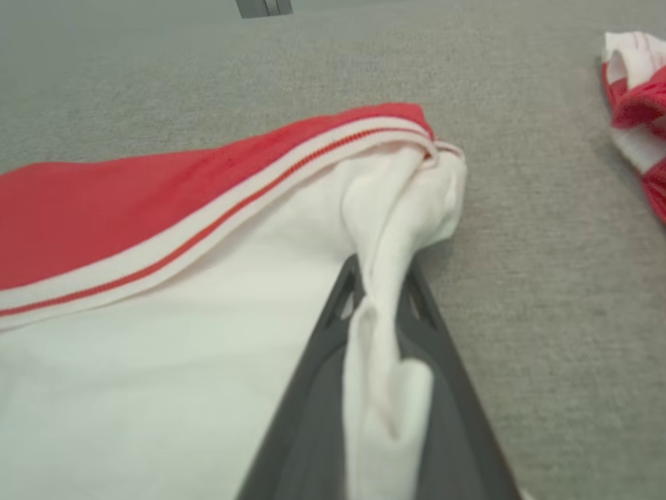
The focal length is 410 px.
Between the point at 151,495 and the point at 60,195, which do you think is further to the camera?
the point at 60,195

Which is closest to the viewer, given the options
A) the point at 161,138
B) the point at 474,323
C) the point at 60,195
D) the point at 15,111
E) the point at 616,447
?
the point at 616,447

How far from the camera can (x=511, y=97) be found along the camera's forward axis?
0.162m

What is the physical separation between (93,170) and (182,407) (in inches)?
4.38

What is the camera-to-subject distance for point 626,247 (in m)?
0.110

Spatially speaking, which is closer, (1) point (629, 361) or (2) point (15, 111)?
(1) point (629, 361)

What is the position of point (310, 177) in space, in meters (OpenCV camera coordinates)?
(-0.006, -0.021, 0.119)

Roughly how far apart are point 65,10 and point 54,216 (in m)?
0.582

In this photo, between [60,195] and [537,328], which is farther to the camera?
[60,195]

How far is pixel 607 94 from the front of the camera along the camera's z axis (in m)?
0.154

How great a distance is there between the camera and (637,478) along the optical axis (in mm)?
79

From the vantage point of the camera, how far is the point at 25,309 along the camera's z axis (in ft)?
0.421

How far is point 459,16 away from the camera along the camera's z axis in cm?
22.7

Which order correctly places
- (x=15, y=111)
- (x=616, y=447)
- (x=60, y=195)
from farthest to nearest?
(x=15, y=111)
(x=60, y=195)
(x=616, y=447)

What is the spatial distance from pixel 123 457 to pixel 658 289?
5.51 inches

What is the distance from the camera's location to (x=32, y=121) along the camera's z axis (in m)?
0.223

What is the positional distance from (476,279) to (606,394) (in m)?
0.042

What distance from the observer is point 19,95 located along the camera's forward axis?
0.251 metres

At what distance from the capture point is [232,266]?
0.400 feet

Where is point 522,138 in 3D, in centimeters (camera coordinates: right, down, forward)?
(7.1, -4.2, 14.5)

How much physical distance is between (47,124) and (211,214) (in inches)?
5.77

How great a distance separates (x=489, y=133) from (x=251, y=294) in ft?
0.344

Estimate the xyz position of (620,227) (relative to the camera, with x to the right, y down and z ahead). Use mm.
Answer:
(87, -7, 114)
